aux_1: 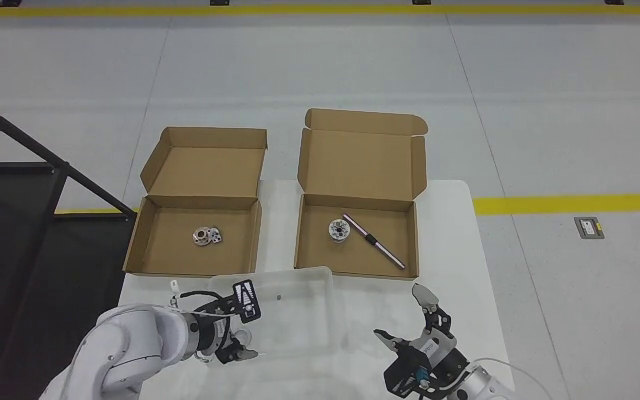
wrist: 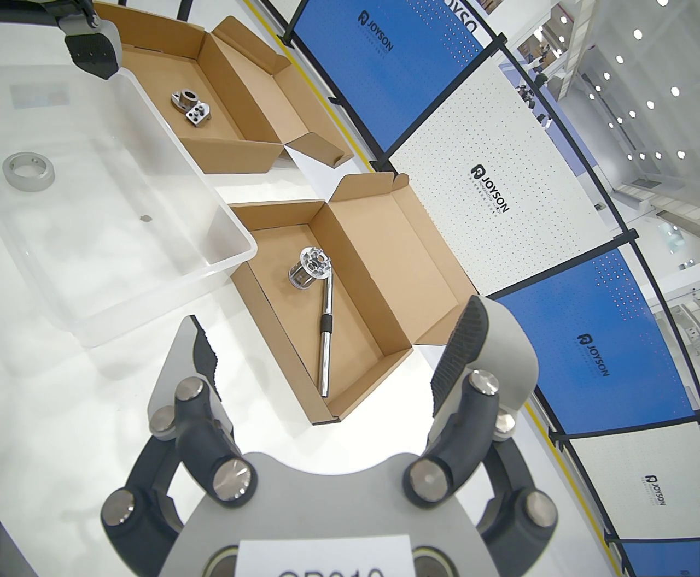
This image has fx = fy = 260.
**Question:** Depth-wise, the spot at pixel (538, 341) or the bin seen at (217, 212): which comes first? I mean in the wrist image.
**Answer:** bin seen at (217, 212)

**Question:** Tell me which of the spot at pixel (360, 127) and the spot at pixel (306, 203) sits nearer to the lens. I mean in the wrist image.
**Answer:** spot at pixel (306, 203)

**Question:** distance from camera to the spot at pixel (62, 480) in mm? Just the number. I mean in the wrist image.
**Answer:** 196

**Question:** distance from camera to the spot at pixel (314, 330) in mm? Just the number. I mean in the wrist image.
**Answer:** 418

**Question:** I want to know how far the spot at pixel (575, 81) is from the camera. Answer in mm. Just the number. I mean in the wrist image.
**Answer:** 3729

